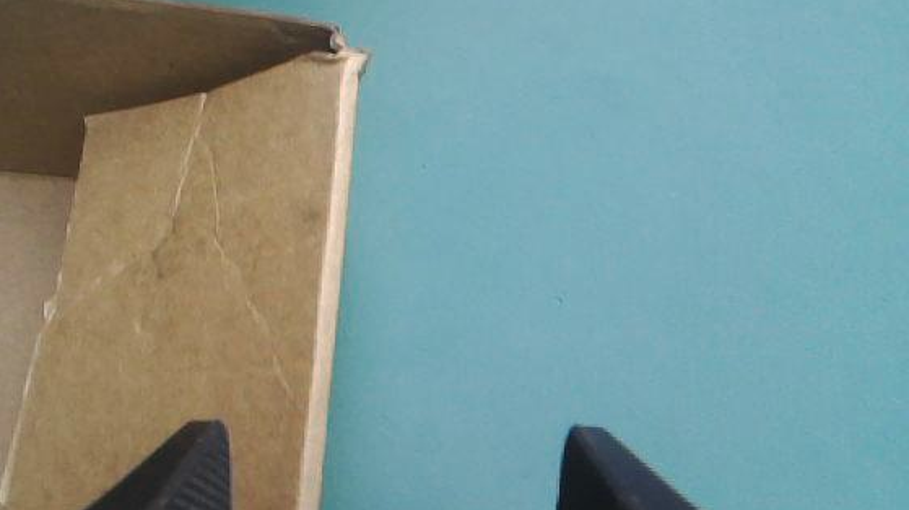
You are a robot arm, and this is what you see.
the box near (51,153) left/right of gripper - left
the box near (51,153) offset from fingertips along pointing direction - 16.5 centimetres
